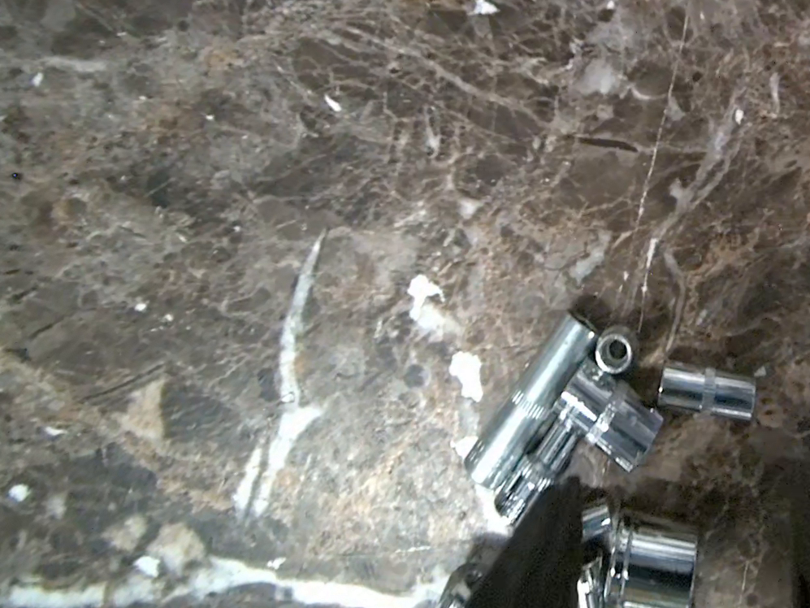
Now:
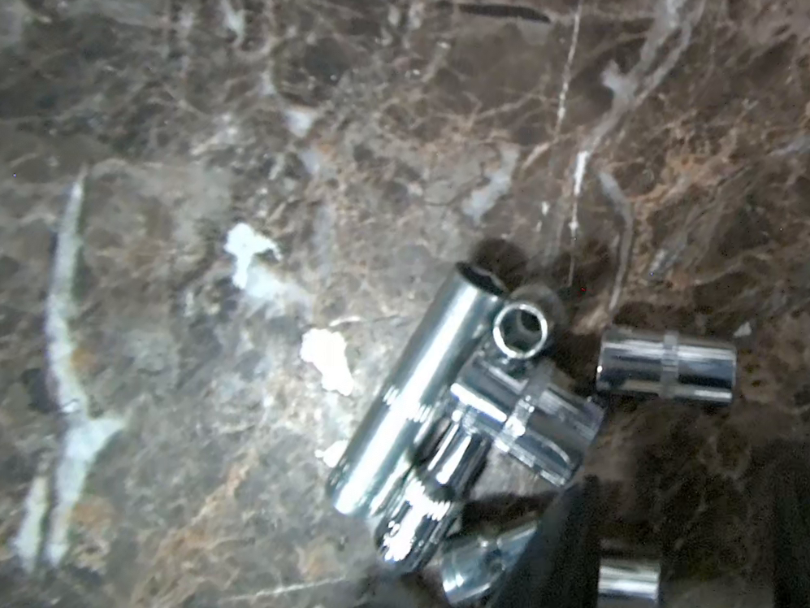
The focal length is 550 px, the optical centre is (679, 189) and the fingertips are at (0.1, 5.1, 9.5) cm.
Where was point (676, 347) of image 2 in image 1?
[713, 378]
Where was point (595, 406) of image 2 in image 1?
[657, 414]
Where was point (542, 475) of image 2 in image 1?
[616, 461]
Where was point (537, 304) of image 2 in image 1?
[624, 336]
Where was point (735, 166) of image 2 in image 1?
[757, 253]
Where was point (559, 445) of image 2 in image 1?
[631, 439]
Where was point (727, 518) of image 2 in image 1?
[745, 517]
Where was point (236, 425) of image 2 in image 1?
[398, 419]
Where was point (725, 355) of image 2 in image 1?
[748, 386]
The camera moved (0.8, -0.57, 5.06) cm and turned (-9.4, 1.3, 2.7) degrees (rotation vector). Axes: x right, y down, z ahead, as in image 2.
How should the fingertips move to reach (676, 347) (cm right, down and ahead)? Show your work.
In image 1: (713, 378)
Lens distortion: small, but non-square pixels can throw off triangulation
Depth: about 10.5 cm
Right of the camera: about -0.1 cm
Down from the camera: about 2.8 cm
Offset = (right, down, depth) - fingertips = (-0.1, 2.8, 10.5) - (0.1, 5.1, 9.5) = (-0.2, -2.3, 1.0) cm
Between the fingers? no
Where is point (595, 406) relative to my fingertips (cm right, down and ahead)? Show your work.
In image 1: (657, 414)
Lens distortion: small
Without the rotation = (657, 414) rotated by (9.4, -1.3, -2.7) degrees = (654, 316)
Parallax in y = 316 - 406 = -90 px
Pixels from centre = 316 - 189 = 127 px
Depth = (focal length * move down - pixels from centre * move ahead) / parallax = (550 * (-0.57) - 127 * 5.06) / (-90) = (-313.5 - 642.62) / (-90) = -956.12 / (-90) = 10.6 cm
Right of the camera: about -1.6 cm
Down from the camera: about 3.9 cm
Offset = (right, down, depth) - fingertips = (-1.6, 3.9, 10.6) - (0.1, 5.1, 9.5) = (-1.7, -1.2, 1.1) cm
Between the fingers? maybe
